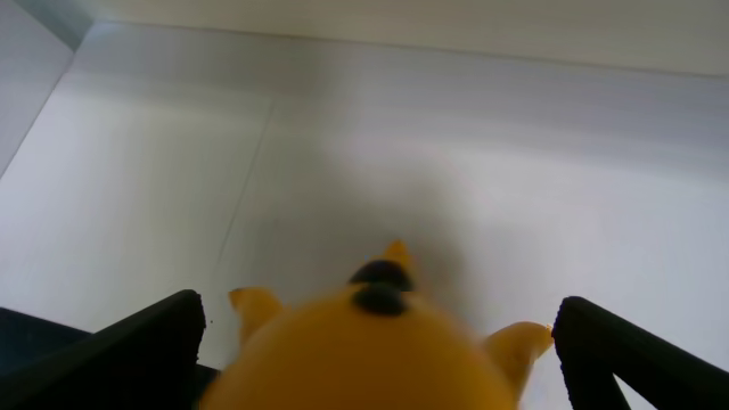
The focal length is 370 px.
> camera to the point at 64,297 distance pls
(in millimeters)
192 millimeters
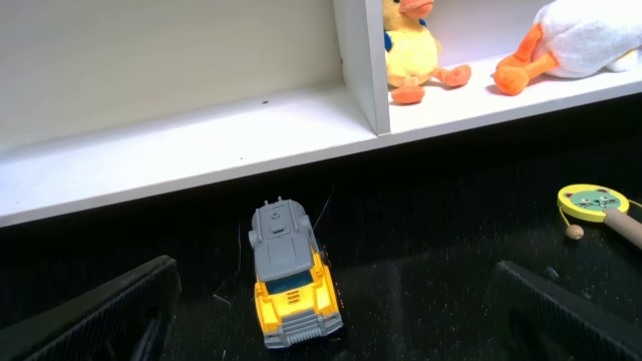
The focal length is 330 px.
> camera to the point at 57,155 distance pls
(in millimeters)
406 millimeters
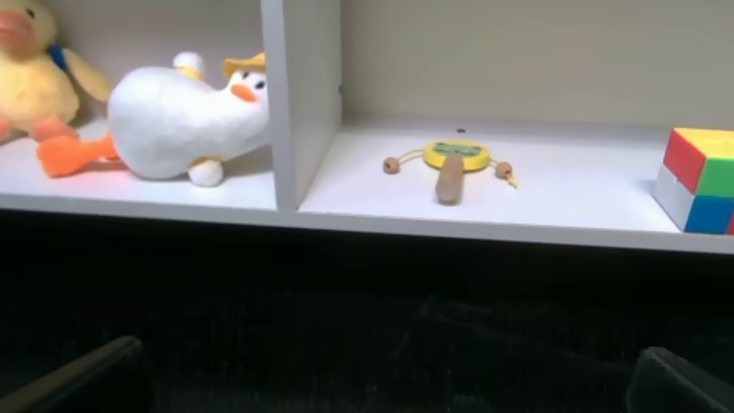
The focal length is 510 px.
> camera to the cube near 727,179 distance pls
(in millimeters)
281 millimeters
